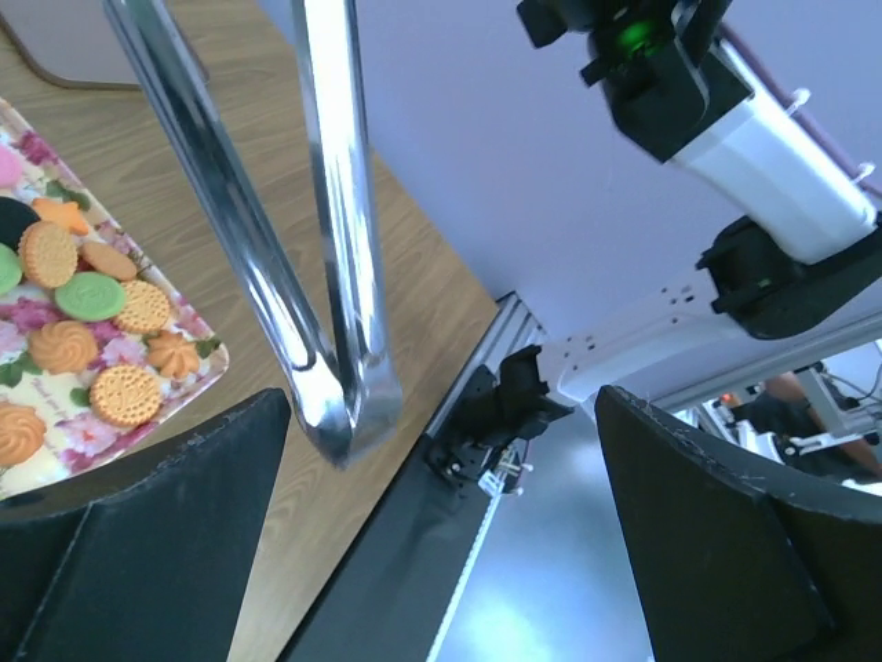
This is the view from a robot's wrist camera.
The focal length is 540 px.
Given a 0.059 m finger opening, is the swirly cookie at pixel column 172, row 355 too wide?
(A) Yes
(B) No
B
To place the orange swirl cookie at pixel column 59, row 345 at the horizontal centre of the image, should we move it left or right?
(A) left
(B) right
B
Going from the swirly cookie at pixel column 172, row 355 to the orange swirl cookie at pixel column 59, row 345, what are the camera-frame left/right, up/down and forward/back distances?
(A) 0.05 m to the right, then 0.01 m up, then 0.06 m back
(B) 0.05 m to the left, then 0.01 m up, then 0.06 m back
B
